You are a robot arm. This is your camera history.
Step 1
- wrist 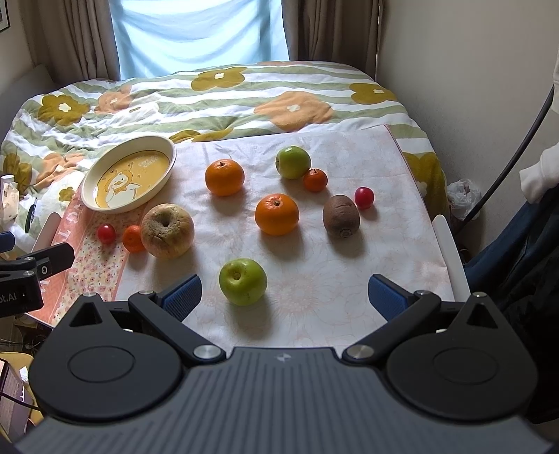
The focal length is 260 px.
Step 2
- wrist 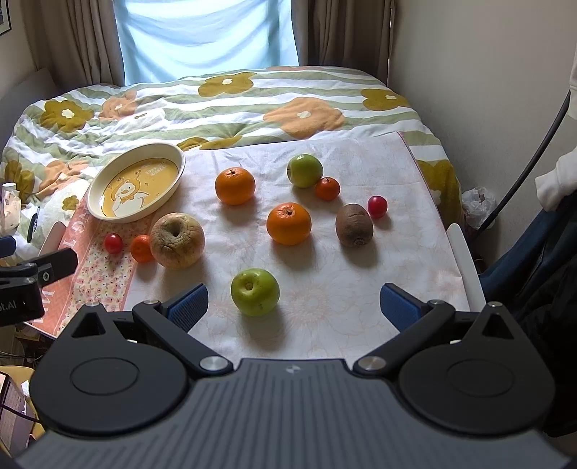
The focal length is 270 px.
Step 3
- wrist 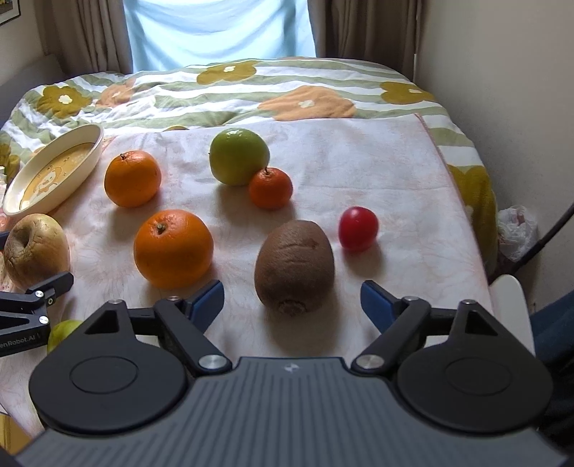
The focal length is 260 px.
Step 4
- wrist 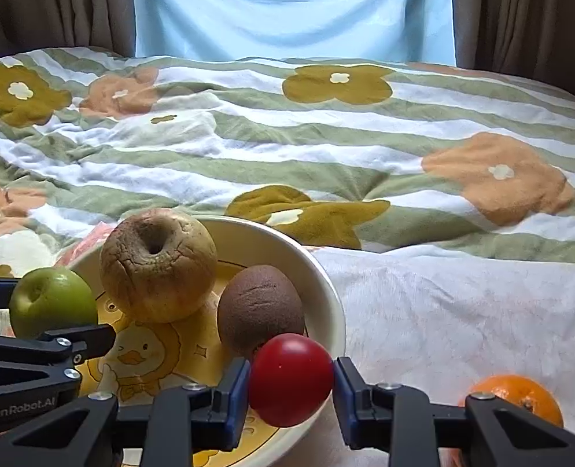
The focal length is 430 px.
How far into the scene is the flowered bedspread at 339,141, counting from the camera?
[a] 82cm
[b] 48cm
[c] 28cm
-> a
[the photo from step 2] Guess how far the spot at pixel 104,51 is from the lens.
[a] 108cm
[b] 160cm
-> a
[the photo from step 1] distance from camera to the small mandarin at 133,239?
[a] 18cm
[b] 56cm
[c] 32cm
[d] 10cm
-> c
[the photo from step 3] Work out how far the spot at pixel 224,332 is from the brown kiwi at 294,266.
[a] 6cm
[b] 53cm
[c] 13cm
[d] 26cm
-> a
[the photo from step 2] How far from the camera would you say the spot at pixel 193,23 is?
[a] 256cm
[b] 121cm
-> b
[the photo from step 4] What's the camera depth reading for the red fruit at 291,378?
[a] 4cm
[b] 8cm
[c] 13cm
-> c
